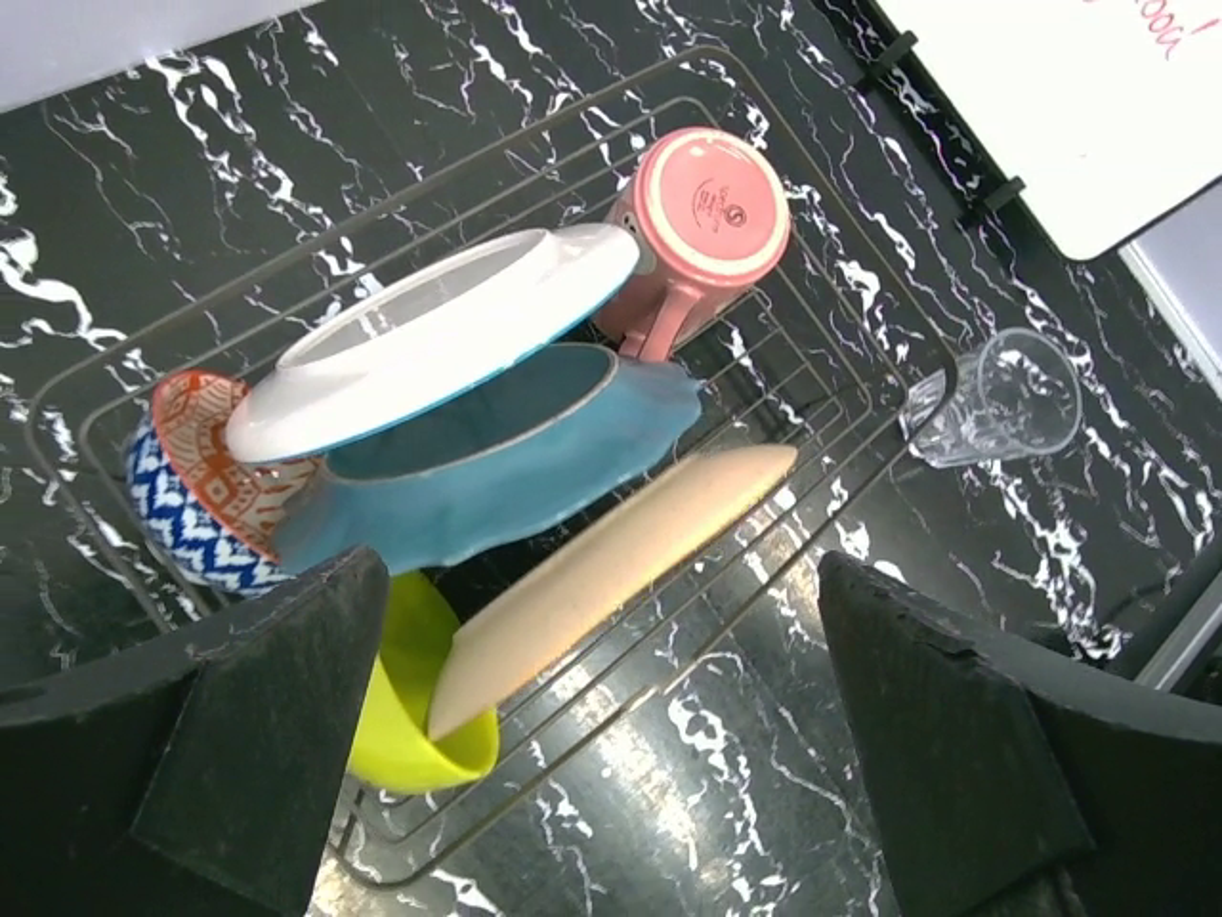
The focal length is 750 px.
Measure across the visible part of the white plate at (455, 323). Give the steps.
Physical size ≈ 18.9 cm
Opposite edges: (227, 445), (626, 232)
Size in pixels = √((626 − 227)² + (445 − 232)²) = 452 px
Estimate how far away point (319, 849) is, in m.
0.116
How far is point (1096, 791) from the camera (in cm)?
6.5
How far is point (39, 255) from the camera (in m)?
0.405
